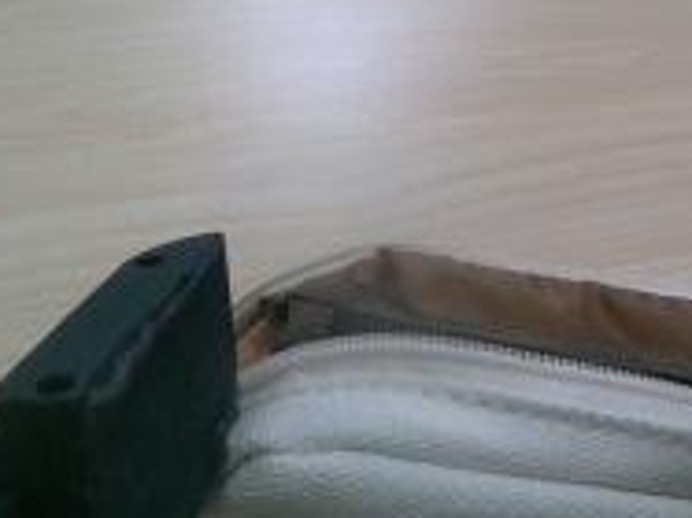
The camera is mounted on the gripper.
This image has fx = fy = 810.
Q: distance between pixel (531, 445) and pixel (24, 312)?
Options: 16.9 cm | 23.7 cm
16.9 cm

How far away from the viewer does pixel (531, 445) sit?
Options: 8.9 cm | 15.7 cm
8.9 cm

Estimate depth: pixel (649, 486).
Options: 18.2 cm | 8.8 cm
8.8 cm

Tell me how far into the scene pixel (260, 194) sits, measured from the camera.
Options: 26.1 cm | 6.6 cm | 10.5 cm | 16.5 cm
26.1 cm

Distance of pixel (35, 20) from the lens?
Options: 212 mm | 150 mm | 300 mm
300 mm

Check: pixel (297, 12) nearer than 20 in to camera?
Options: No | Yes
Yes

